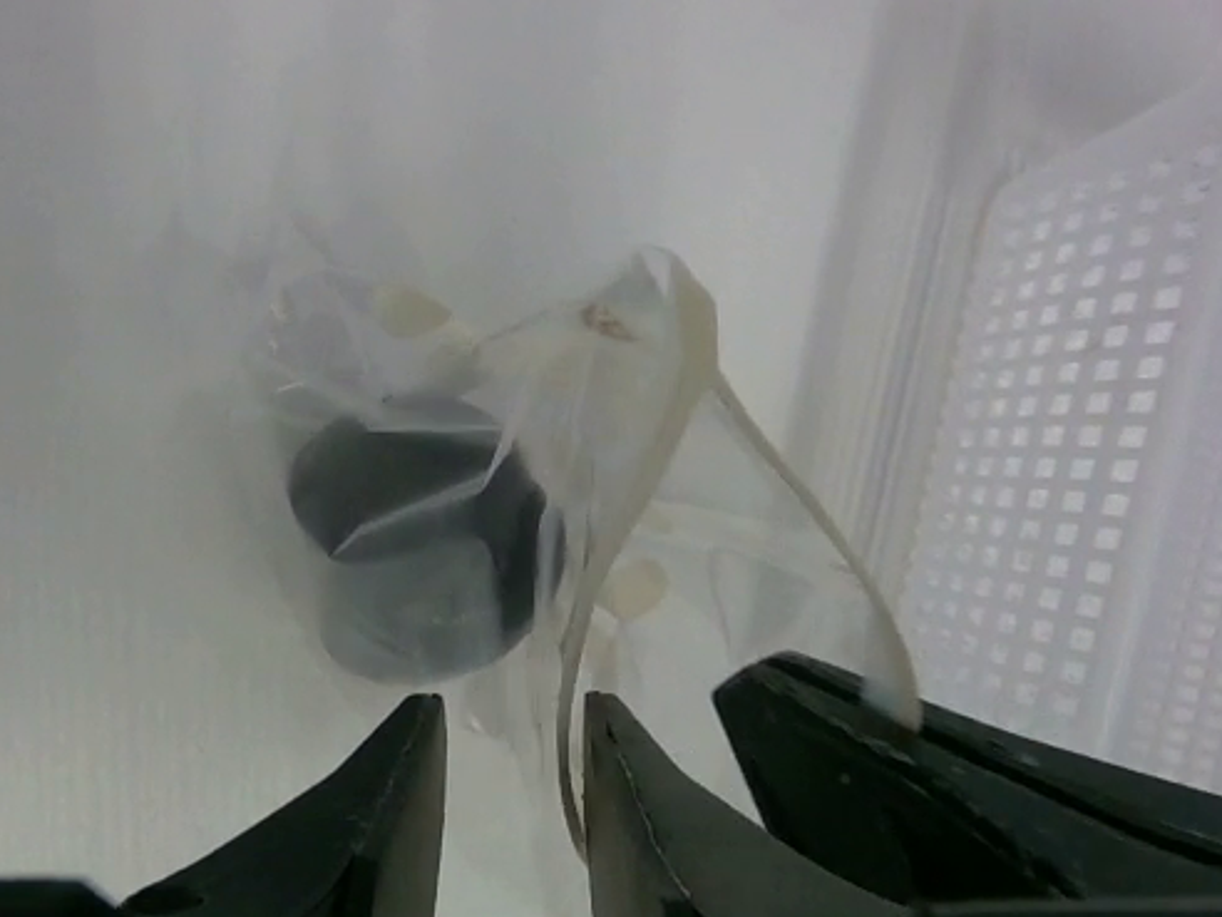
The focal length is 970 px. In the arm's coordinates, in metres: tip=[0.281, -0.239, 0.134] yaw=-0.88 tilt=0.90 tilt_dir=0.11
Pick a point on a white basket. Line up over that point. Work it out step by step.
White basket: pixel (1096, 600)
Spot straight below the gripper: (254, 611)
Error right in the image ≈ 0.221 m
Error up in the image ≈ -0.005 m
Image right, in the arm's axes = (cos(yaw), sin(yaw)) = (cos(-0.88), sin(-0.88)) = (0.637, -0.771)
Image up, in the arm's axes = (-sin(yaw), cos(yaw)) = (0.771, 0.637)
Move = error right * image right + error up * image up = 0.221 * (0.637, -0.771) + (-0.005) * (0.771, 0.637) = (0.137, -0.174) m
New position = tip + move = (0.281, -0.239) + (0.137, -0.174) = (0.418, -0.413) m
Length of the move = sqrt(0.137^2 + (-0.174)^2) = 0.221 m
Lined up to begin with (within 0.02 m)? 0.221 >= 0.02, so no
